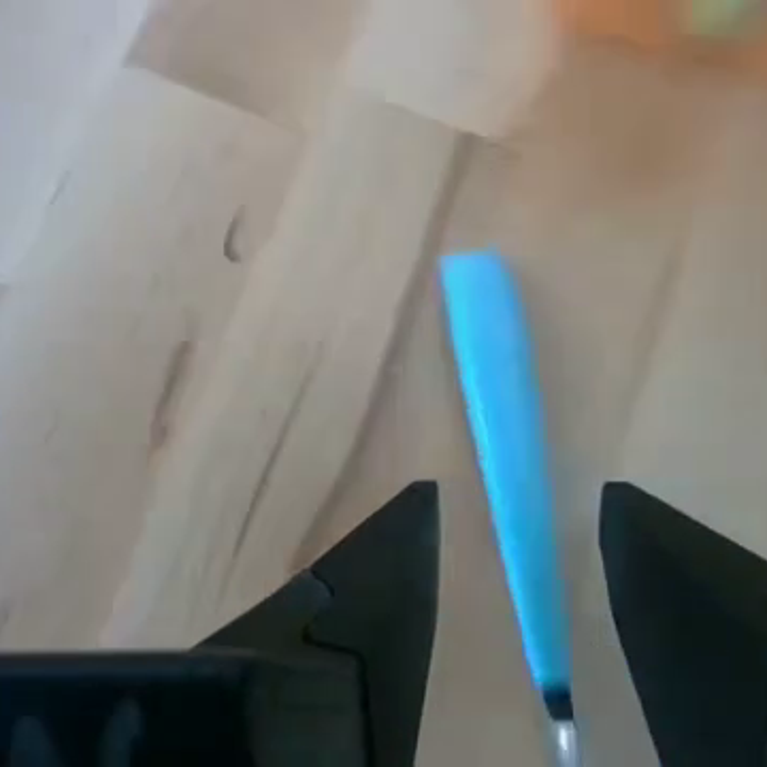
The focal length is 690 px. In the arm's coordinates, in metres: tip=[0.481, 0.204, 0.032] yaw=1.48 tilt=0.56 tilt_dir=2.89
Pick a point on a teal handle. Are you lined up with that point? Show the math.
Teal handle: pixel (506, 531)
Going straight down, the gripper lands at: (497, 516)
Offset right in the image ≈ 0.002 m
Offset up in the image ≈ -0.003 m
Image right, in the arm's axes = (cos(yaw), sin(yaw)) = (cos(1.48), sin(1.48)) = (0.091, 0.996)
Image up, in the arm's axes = (-sin(yaw), cos(yaw)) = (-0.996, 0.091)
Move = offset right × image right + offset up × image up = 0.002 × (0.091, 0.996) + (-0.003) × (-0.996, 0.091) = (0.003, 0.002) m
Target = tip + move = (0.481, 0.204) + (0.003, 0.002) = (0.484, 0.206) m
Distance to move = √(0.003² + 0.002²) = 0.004 m
Lined up (within 0.02 m)? 0.004 < 0.02, so yes
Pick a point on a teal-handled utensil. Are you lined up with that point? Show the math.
Teal-handled utensil: pixel (493, 427)
Going straight down, the gripper lands at: (497, 516)
Offset right in the image ≈ -0.001 m
Offset up in the image ≈ 0.018 m
Image right, in the arm's axes = (cos(yaw), sin(yaw)) = (cos(1.48), sin(1.48)) = (0.091, 0.996)
Image up, in the arm's axes = (-sin(yaw), cos(yaw)) = (-0.996, 0.091)
Move = offset right × image right + offset up × image up = -0.001 × (0.091, 0.996) + 0.018 × (-0.996, 0.091) = (-0.018, 0.001) m
Target = tip + move = (0.481, 0.204) + (-0.018, 0.001) = (0.463, 0.205) m
Distance to move = √((-0.018)² + 0.001²) = 0.018 m
Lined up (within 0.02 m)? 0.018 < 0.02, so yes
